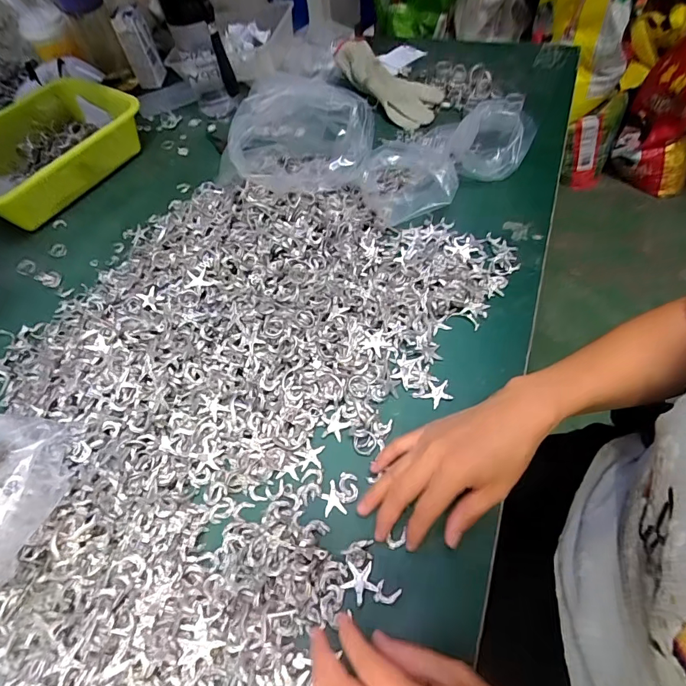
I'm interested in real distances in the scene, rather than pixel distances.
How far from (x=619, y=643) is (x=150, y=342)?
0.49 meters

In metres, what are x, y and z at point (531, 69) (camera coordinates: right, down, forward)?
(0.307, -0.446, 0.693)

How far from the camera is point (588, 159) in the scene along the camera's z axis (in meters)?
1.55

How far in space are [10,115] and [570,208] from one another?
1.57m

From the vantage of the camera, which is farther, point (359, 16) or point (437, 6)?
point (359, 16)

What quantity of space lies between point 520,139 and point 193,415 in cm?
51.8

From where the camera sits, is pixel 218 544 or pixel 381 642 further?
pixel 218 544

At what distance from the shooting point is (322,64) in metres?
0.71

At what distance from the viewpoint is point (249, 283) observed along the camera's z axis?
1.504 ft

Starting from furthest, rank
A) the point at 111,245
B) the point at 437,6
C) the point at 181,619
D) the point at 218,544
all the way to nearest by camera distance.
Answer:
the point at 437,6
the point at 111,245
the point at 218,544
the point at 181,619

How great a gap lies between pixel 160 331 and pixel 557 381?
1.215 ft

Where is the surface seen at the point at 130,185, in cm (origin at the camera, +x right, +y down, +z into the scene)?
(-32.0, -23.7, 63.8)

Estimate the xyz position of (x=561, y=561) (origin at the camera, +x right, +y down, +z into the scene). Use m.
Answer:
(0.210, 0.210, 0.408)

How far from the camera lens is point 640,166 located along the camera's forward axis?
1500 millimetres

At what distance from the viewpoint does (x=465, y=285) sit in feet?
1.52

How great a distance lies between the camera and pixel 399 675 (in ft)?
0.79

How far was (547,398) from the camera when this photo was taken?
327 millimetres

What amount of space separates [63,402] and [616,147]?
182.8 cm

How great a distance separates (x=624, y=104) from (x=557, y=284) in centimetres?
71.4

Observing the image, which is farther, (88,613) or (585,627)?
(585,627)

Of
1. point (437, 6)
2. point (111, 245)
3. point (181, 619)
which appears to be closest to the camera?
point (181, 619)

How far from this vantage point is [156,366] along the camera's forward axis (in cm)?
40.8

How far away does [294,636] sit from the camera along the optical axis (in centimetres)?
31.2
